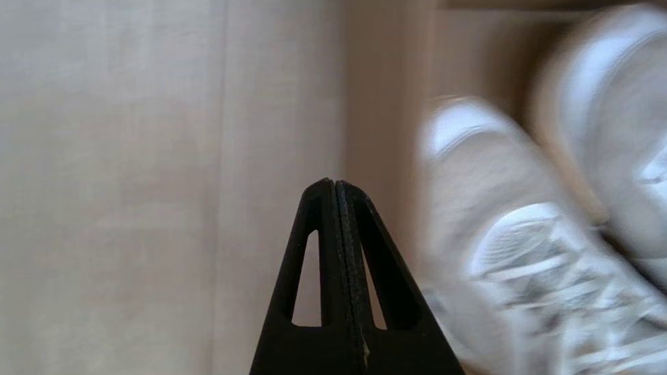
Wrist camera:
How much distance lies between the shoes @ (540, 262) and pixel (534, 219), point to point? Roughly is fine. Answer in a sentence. Taking depth into account, the shoes @ (540, 262) and pixel (534, 219) are 24 mm apart.
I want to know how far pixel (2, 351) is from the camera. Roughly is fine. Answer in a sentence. The z-distance from the camera to pixel (2, 351) is 266 mm.
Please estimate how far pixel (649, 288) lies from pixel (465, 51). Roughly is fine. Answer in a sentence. The 3D distance between pixel (649, 288) and pixel (465, 51) comes to 170 mm.
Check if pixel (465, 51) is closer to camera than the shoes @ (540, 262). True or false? false
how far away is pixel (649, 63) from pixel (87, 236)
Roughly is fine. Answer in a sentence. The actual distance between pixel (87, 236) and pixel (649, 63) is close to 332 mm.
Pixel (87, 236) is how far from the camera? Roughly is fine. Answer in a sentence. Pixel (87, 236) lies at roughly 267 mm from the camera.
